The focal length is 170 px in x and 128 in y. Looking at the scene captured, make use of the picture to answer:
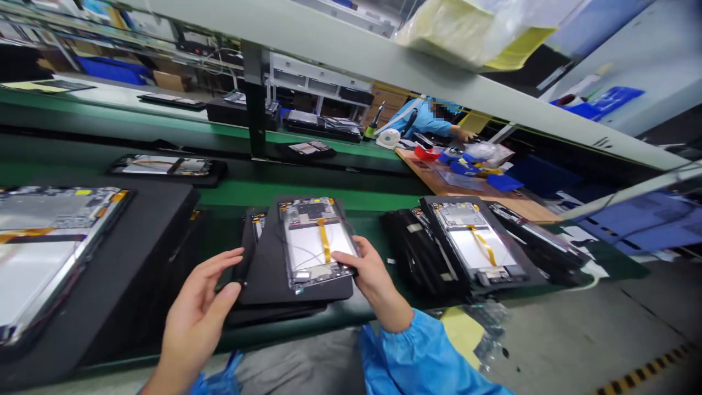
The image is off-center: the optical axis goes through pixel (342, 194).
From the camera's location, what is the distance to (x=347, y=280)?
10.58 inches

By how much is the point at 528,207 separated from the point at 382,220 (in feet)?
2.856

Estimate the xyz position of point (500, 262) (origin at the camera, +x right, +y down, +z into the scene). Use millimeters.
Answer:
(291, 167, 314)

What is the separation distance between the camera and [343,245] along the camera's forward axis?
303 millimetres

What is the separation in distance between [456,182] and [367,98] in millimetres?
2524

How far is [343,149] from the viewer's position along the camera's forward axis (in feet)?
3.070

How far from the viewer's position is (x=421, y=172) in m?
0.909

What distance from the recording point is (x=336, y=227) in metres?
0.327

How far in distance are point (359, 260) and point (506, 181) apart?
3.862 feet

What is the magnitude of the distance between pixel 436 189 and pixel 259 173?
2.465 feet

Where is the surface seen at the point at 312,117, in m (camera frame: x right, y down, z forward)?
(-0.188, -0.614, 1.041)

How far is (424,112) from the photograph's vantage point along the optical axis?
129.0cm

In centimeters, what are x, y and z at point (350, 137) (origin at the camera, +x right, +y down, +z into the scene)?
(4.8, -46.2, 105.2)

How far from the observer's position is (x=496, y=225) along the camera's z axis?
1.246ft

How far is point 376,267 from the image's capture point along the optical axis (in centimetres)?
26.2

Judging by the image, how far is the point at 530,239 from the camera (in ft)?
1.290

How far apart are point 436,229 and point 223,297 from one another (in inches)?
14.93
